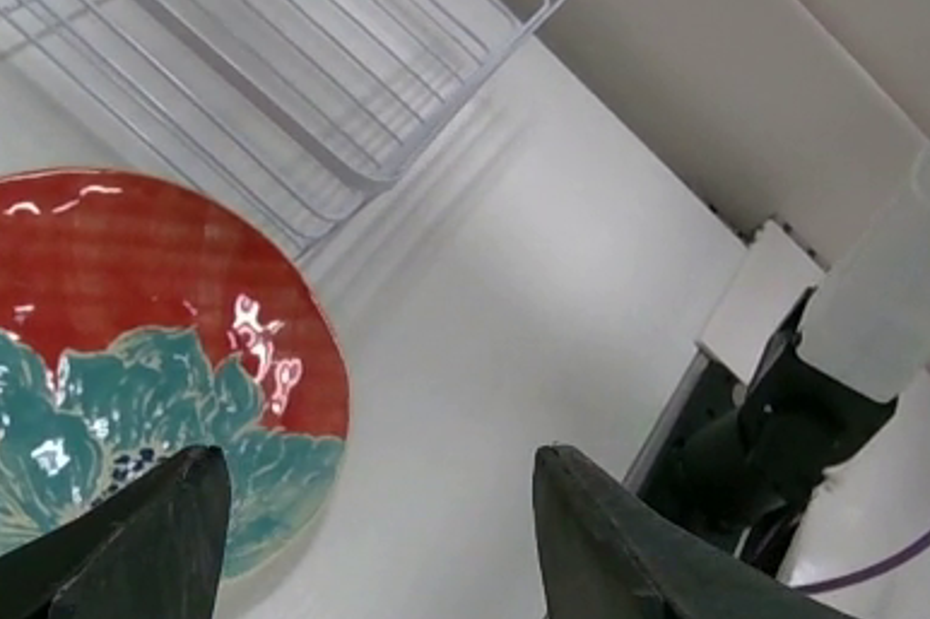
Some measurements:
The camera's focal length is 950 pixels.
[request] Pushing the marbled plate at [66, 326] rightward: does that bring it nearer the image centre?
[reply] yes
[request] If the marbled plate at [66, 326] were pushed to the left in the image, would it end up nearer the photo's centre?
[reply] no
